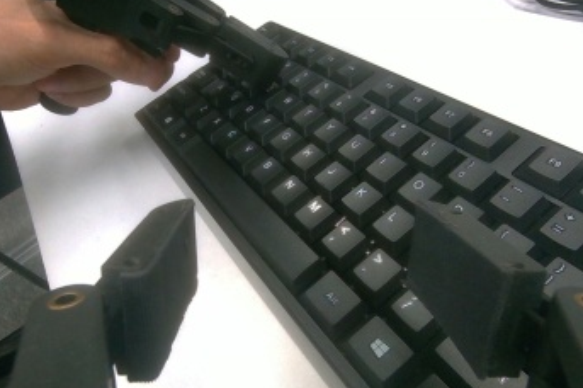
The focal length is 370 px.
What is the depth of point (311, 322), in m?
0.138
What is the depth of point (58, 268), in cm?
21.5
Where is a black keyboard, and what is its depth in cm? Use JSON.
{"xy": [308, 159], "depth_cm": 18.2}
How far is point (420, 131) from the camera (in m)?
0.171
